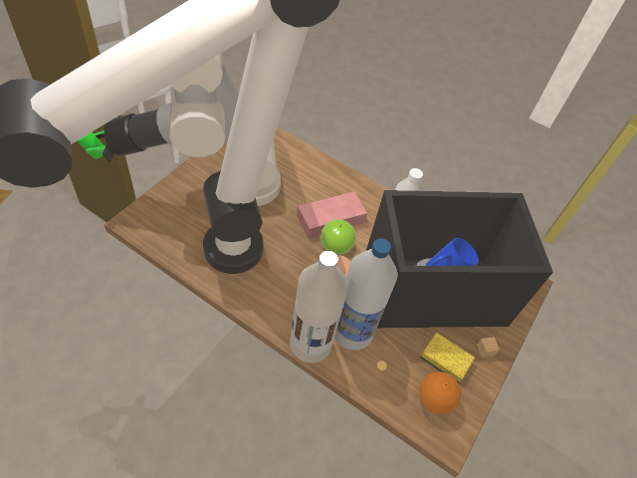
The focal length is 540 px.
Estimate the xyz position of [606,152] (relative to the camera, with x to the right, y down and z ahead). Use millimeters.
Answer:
(1162, -347, 2167)

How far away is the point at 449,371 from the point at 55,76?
5.152 ft

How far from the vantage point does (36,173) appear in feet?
2.445

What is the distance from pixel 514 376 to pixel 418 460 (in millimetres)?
546

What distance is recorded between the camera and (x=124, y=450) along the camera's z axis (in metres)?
1.846

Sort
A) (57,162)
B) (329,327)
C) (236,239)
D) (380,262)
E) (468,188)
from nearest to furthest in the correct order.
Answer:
(57,162)
(380,262)
(329,327)
(236,239)
(468,188)

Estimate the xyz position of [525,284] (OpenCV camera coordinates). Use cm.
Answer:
(40.4, 8.9, 105.1)

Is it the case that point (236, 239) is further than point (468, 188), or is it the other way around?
point (468, 188)

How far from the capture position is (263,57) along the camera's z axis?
0.817 metres

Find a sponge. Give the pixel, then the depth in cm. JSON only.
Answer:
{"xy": [447, 357], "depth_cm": 110.6}

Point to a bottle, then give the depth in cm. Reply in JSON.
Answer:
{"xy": [366, 296], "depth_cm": 95.0}

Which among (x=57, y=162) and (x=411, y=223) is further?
(x=411, y=223)

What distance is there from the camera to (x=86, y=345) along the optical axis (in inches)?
81.00

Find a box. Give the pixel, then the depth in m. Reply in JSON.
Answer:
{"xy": [329, 212], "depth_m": 1.288}

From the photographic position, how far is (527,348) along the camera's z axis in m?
2.254

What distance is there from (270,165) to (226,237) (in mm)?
223

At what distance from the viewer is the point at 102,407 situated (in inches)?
75.74

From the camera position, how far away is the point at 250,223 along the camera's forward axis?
1088mm

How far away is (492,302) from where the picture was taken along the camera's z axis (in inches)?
43.33

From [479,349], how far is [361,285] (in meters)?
0.376

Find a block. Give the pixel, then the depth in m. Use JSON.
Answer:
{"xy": [488, 347], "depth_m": 1.125}
